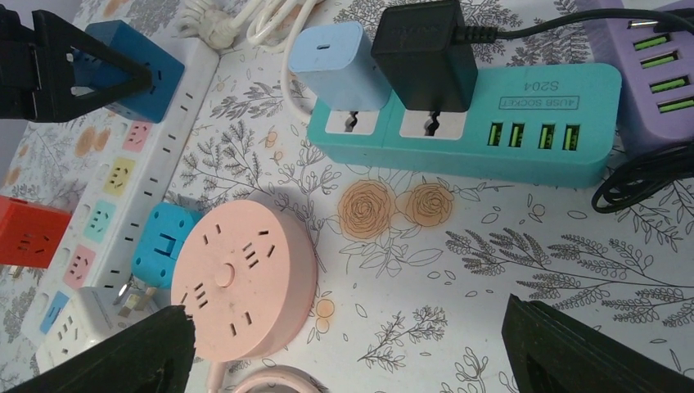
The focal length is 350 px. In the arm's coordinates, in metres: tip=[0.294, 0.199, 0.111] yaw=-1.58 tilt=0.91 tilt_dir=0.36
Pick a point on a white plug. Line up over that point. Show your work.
White plug: at (92, 318)
Where the gripper would land: (443, 333)
Gap right in the image ≈ -0.212 m
Gap up in the image ≈ 0.008 m
Image right, in the arm's axes = (cos(yaw), sin(yaw)) = (cos(-1.58), sin(-1.58)) = (-0.009, -1.000)
Image up, in the arm's axes = (-sin(yaw), cos(yaw)) = (1.000, -0.009)
Move = gap right · image right + gap up · image up = -0.212 · (-0.009, -1.000) + 0.008 · (1.000, -0.009) = (0.010, 0.212) m
Target = tip + move = (0.294, 0.199) + (0.010, 0.212) = (0.304, 0.411) m
Distance to move = √(0.010² + 0.212²) = 0.212 m
Lined up before the move (within 0.02 m)? 0.212 ≥ 0.02, so no
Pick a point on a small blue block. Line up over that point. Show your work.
Small blue block: at (172, 220)
Where the gripper would land: (443, 333)
Gap right in the image ≈ -0.205 m
Gap up in the image ≈ 0.085 m
Image right, in the arm's axes = (cos(yaw), sin(yaw)) = (cos(-1.58), sin(-1.58)) = (-0.009, -1.000)
Image up, in the arm's axes = (-sin(yaw), cos(yaw)) = (1.000, -0.009)
Move = gap right · image right + gap up · image up = -0.205 · (-0.009, -1.000) + 0.085 · (1.000, -0.009) = (0.087, 0.204) m
Target = tip + move = (0.294, 0.199) + (0.087, 0.204) = (0.381, 0.403) m
Distance to move = √(0.087² + 0.204²) = 0.222 m
Lined up before the move (within 0.02 m)? 0.222 ≥ 0.02, so no
